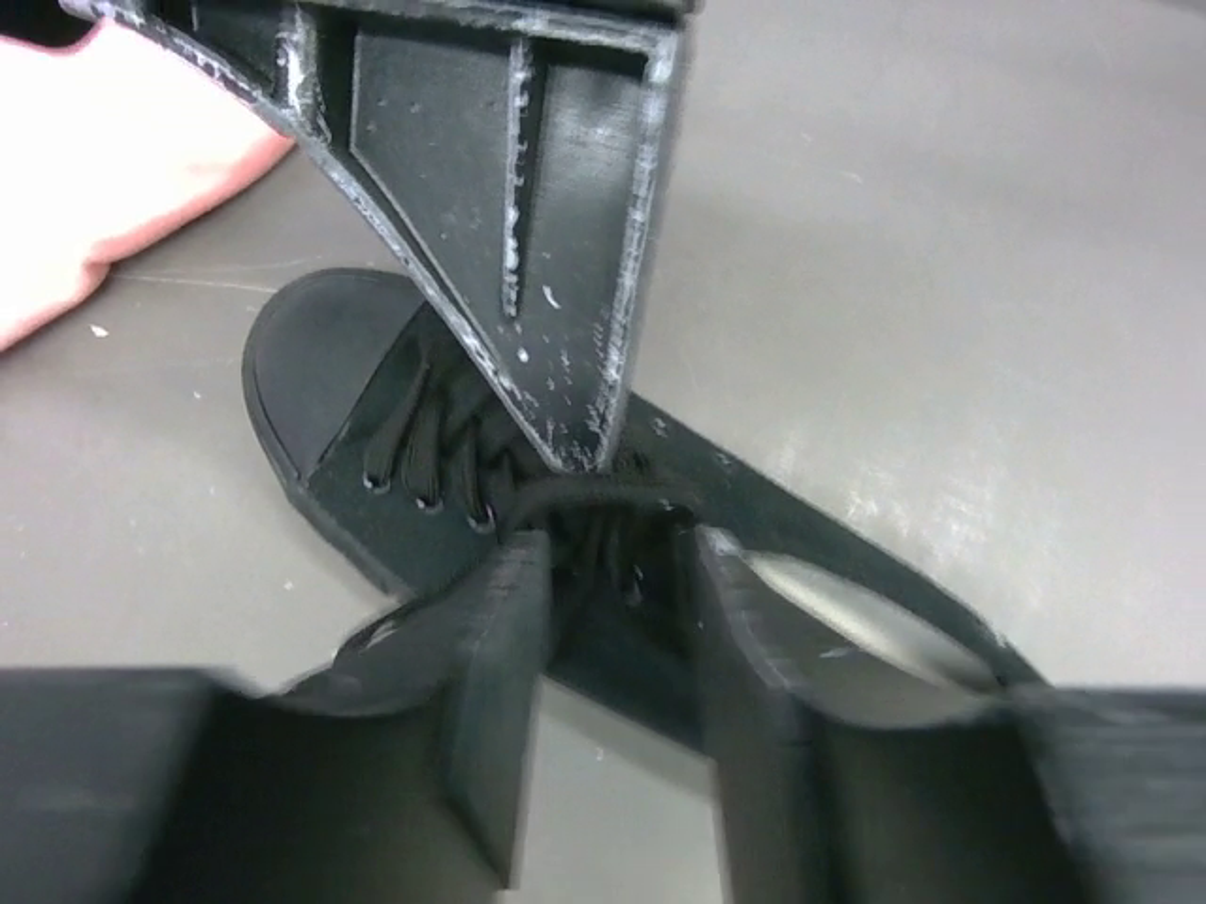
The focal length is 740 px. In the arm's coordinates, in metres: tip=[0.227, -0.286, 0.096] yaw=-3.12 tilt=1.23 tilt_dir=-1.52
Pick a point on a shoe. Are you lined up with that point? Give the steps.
Shoe: pixel (391, 443)
Spot straight below the gripper: (622, 558)
Error right in the picture ≈ -0.064 m
Error up in the picture ≈ 0.036 m
Picture right, in the arm's axes = (cos(yaw), sin(yaw)) = (cos(-3.12), sin(-3.12)) = (-1.000, -0.022)
Picture up, in the arm's axes = (-sin(yaw), cos(yaw)) = (0.022, -1.000)
Move = error right * picture right + error up * picture up = -0.064 * (-1.000, -0.022) + 0.036 * (0.022, -1.000) = (0.065, -0.035) m
Goal = tip + move = (0.227, -0.286) + (0.065, -0.035) = (0.292, -0.321) m
Length of the move = sqrt(0.065^2 + (-0.035)^2) = 0.074 m
Lined up (within 0.02 m)? 0.074 >= 0.02, so no
